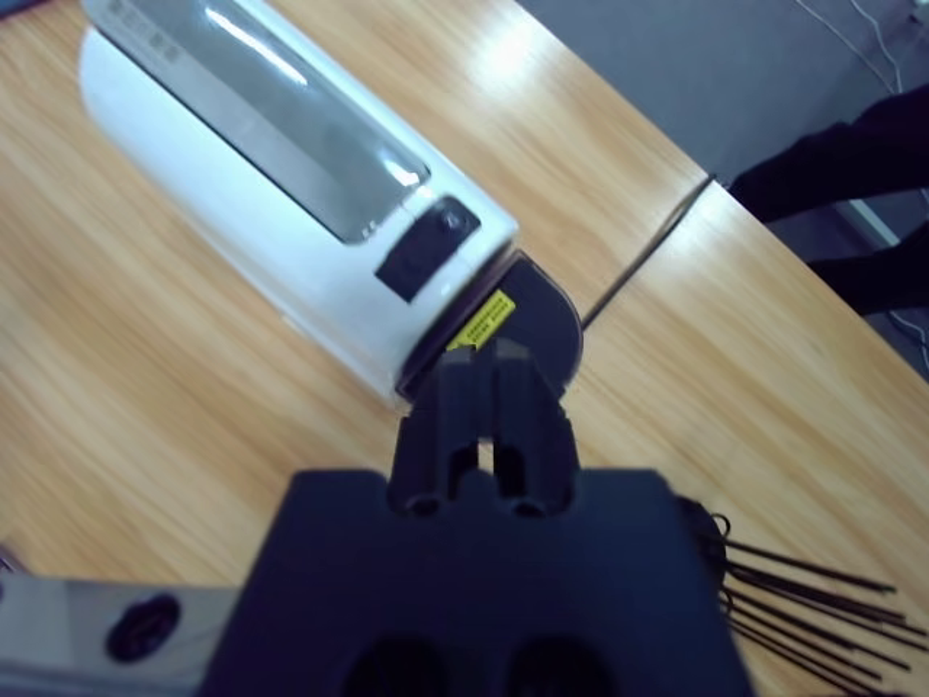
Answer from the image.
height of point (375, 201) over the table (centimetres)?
Its height is 21.5 cm.
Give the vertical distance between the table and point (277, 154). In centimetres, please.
It's 21.3 cm up.
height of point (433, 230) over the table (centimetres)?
It's 21.6 cm up.
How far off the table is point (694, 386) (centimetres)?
It's 0.0 cm up.
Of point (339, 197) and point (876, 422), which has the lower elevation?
It's point (876, 422).
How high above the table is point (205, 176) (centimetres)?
It's 19.9 cm up.
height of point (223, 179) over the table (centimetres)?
It's 20.3 cm up.
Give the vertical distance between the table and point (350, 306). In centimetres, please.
It's 19.7 cm up.
